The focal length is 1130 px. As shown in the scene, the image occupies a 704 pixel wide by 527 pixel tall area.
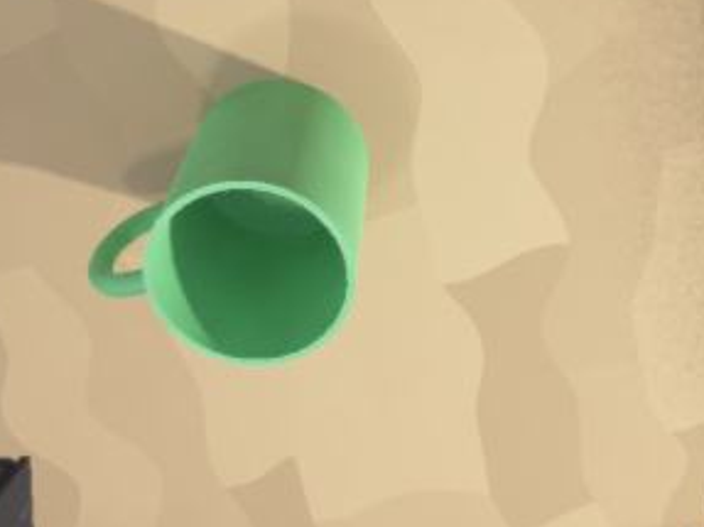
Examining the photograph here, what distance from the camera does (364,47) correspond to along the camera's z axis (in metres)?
0.486

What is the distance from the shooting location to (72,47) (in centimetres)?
49.4

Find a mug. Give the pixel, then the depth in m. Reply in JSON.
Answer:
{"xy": [253, 243], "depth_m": 0.519}

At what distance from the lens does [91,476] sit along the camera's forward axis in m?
0.611

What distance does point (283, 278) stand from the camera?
1.625 feet
